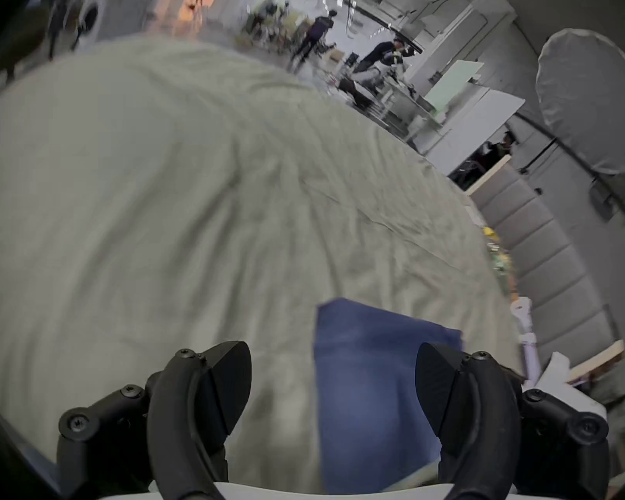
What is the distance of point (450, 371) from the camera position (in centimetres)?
6.8

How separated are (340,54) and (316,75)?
246.8 centimetres

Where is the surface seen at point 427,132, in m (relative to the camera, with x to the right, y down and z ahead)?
(2.061, -2.164, 3.312)

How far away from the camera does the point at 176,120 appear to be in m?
0.245

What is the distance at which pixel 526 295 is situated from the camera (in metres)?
0.633

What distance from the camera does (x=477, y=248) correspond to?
2.021 feet

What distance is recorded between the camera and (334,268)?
243 mm

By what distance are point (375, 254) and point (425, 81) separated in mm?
6058

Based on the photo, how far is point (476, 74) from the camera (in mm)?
2326

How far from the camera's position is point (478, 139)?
2015 millimetres

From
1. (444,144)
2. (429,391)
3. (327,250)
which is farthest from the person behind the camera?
(444,144)

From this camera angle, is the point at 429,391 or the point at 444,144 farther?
the point at 444,144

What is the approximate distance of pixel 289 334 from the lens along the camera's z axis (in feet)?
0.578

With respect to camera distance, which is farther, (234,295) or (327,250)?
(327,250)

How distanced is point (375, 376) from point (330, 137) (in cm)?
46.5

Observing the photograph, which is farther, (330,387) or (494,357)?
(494,357)

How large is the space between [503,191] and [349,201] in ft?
3.706

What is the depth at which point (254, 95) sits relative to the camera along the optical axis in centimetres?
41.1

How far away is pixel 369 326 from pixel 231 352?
0.152 metres

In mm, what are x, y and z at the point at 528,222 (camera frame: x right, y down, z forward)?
(1013, -123, 698)

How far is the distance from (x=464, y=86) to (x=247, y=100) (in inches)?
162.80

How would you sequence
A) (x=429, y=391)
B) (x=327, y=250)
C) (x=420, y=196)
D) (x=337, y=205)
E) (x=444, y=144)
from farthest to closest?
(x=444, y=144), (x=420, y=196), (x=337, y=205), (x=327, y=250), (x=429, y=391)

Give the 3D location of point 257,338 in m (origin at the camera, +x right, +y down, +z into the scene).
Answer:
(-0.044, 0.068, 0.161)
